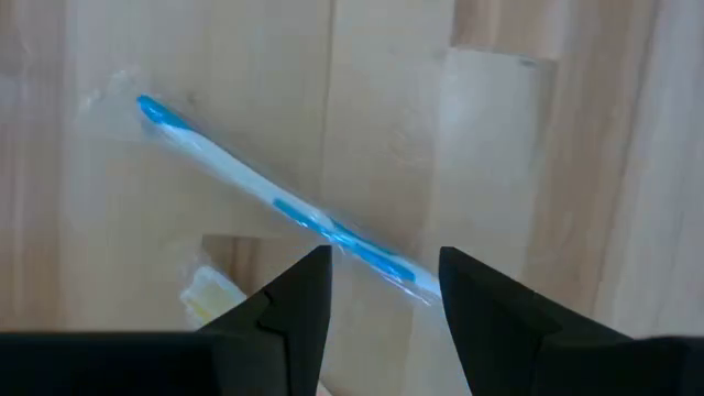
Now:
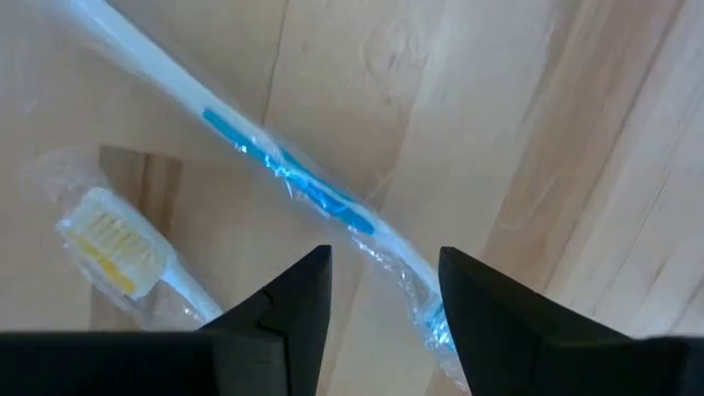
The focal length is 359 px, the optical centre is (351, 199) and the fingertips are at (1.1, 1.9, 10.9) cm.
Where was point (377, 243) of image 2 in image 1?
[419, 287]
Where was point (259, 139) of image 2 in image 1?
[315, 215]
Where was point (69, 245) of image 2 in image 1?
[189, 309]
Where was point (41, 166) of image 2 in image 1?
[166, 254]
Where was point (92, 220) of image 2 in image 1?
[202, 289]
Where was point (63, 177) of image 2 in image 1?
[182, 261]
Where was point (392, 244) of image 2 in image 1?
[431, 287]
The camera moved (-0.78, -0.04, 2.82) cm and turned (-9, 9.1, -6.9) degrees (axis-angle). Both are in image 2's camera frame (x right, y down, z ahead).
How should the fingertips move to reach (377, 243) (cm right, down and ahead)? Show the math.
Match in image 1: (419, 287)
Lens distortion: small
Corrected for the turn = (419, 287) rotated by (9, -9.1, 6.9) degrees = (353, 232)
Shift in x = 353 − 377 = -24 px
Pixels from centre = 353 − 351 = 2 px
Depth = (focal length × move right − pixels from centre × move ahead) ÷ shift = (359 × (-0.78) − 2 × 2.82) ÷ (-24) = (-280.02 − 5.64) ÷ (-24) = -285.66 ÷ (-24) = 11.9 cm
Right of the camera = (x − centre x) × depth ÷ focal length = (377 − 351) × 11.9 ÷ 359 = 0.9 cm
Down from the camera = (y − centre y) × depth ÷ focal length = (243 − 199) × 11.9 ÷ 359 = 1.5 cm
From the fingertips = (right, down, depth) − fingertips = (0.9, 1.5, 11.9) − (1.1, 1.9, 10.9) = (-0.2, -0.4, 1.0) cm
Between the fingers? maybe
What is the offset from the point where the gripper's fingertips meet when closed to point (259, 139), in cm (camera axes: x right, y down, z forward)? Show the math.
Match in image 1: (315, 215)
Lens distortion: small
Corrected for the turn = (315, 215) rotated by (9, -9.1, 6.9) degrees = (257, 150)
Shift in y = 150 − 139 = 11 px
Pixels from centre = 150 − 199 = -49 px
Depth = (focal length × move down − pixels from centre × move ahead) ÷ shift = (359 × (-0.04) − (-49) × 2.82) ÷ 11 = (-14.36 − (-138.18)) ÷ 11 = 123.82 ÷ 11 = 11.3 cm
Right of the camera = (x − centre x) × depth ÷ focal length = (259 − 351) × 11.3 ÷ 359 = -2.9 cm
Down from the camera = (y − centre y) × depth ÷ focal length = (139 − 199) × 11.3 ÷ 359 = -1.9 cm
From the fingertips = (right, down, depth) − fingertips = (-2.9, -1.9, 11.3) − (1.1, 1.9, 10.9) = (-4.0, -3.8, 0.4) cm
Between the fingers? no
